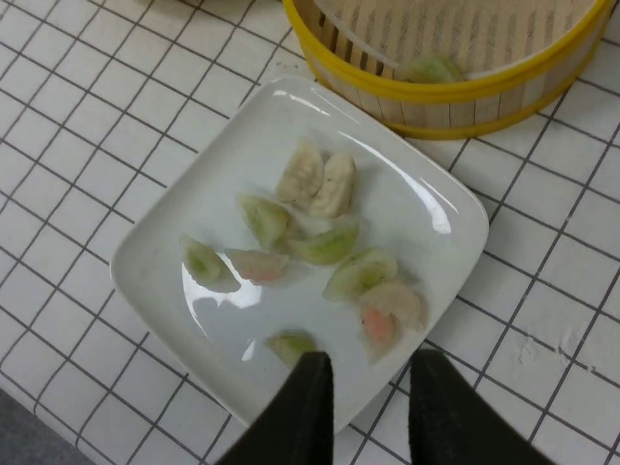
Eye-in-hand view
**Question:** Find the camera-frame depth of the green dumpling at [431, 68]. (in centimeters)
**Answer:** about 45.1 cm

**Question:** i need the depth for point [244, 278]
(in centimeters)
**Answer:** about 46.4 cm

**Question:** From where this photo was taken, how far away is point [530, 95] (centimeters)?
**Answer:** about 42.8 cm

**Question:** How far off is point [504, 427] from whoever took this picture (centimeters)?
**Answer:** about 8.3 cm

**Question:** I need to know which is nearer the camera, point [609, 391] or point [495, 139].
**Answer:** point [609, 391]

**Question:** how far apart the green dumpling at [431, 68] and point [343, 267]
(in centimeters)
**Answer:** about 16.9 cm

